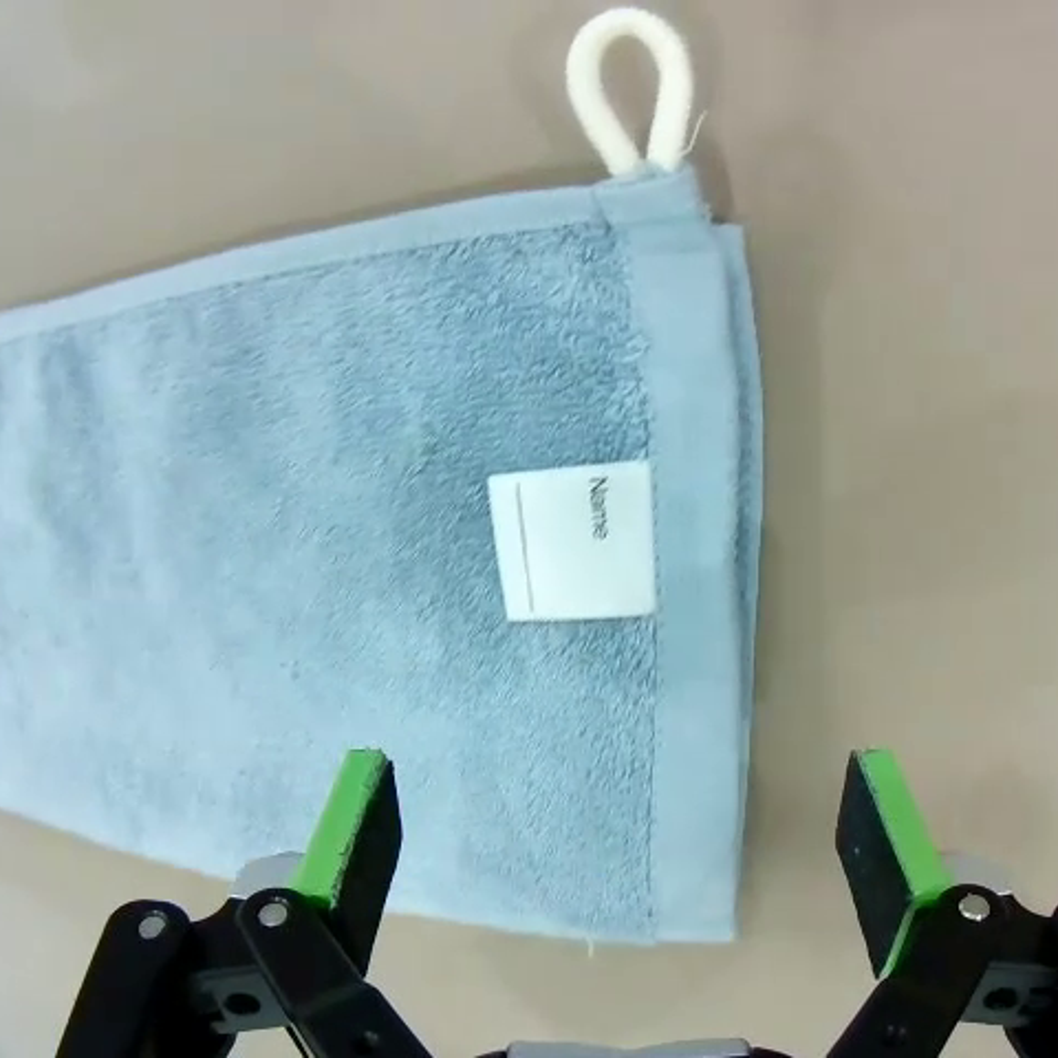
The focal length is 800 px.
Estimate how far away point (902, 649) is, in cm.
16.3
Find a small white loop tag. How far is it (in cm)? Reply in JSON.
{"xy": [668, 38], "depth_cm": 12.6}
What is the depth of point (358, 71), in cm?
14.5
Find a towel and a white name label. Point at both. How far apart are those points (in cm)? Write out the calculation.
Towel: at (197, 556), depth ~ 18.3 cm
White name label: at (576, 545), depth ~ 16.6 cm
Offset across the image ~ 9.6 cm
Depth offset = 18.3 - 16.6 = 1.7 cm
Distance = sqrt(offset across the image**2 + depth offset**2) = sqrt(9.6**2 + 1.7**2) = 9.7 cm
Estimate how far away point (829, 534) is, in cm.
15.9
